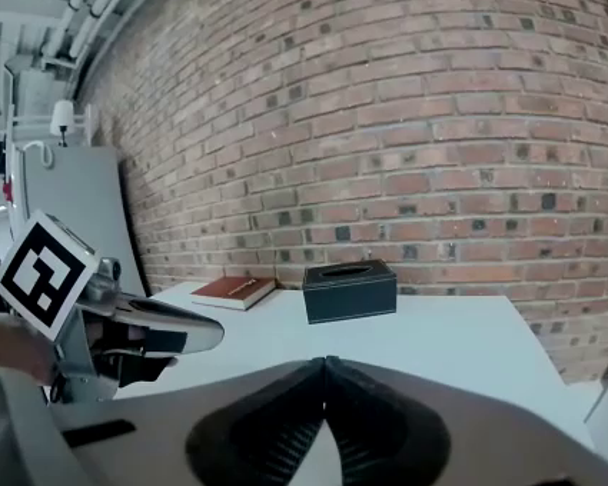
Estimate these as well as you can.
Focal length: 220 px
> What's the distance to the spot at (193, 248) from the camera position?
851 millimeters or so.
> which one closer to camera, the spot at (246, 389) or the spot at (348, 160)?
The spot at (246, 389), by the look of it.
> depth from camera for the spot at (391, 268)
Close to 529 millimeters.
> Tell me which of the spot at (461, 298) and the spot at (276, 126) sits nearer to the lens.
That's the spot at (461, 298).
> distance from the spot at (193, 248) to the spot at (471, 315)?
I'd say 947 millimeters.
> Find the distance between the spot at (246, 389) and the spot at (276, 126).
I'd say 642 millimeters.
